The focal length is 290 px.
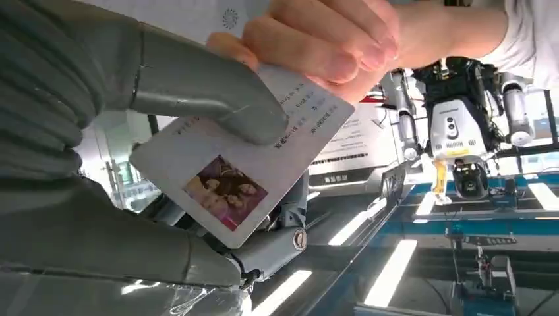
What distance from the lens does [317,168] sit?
913.2 cm

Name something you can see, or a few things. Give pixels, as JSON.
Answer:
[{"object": "white card", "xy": [244, 158]}]
